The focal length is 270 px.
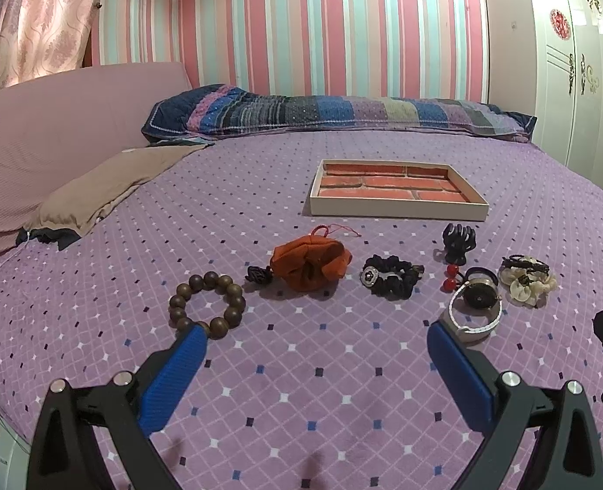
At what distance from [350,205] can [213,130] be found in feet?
3.529

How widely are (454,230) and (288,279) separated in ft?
0.750

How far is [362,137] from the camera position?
103.6 centimetres

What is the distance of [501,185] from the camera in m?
0.578

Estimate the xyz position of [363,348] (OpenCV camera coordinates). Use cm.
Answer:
(5.9, 9.9, 23.9)

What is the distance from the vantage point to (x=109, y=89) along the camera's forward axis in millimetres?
918

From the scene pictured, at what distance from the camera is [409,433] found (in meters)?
0.165

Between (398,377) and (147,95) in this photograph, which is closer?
(398,377)

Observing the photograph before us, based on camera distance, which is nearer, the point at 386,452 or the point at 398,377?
the point at 386,452

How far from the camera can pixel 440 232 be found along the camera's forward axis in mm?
402

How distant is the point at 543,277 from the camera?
241mm

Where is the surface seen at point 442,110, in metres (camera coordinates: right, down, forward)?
(0.737, -0.718, 1.150)

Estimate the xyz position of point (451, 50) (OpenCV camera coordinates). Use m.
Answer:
(1.081, -1.434, 1.347)

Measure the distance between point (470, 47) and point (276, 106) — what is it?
5.192 ft

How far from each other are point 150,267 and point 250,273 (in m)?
0.178

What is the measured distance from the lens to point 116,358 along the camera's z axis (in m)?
0.226

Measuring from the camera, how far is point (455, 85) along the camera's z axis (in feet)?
4.919

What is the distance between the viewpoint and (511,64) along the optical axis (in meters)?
1.061

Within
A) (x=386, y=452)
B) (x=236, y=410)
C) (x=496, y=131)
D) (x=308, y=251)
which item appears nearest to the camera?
(x=386, y=452)

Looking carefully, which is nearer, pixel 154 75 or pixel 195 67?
pixel 154 75

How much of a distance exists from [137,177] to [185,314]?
2.248ft

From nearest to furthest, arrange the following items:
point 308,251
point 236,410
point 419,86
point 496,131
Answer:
1. point 236,410
2. point 308,251
3. point 496,131
4. point 419,86

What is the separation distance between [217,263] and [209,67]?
1.922m
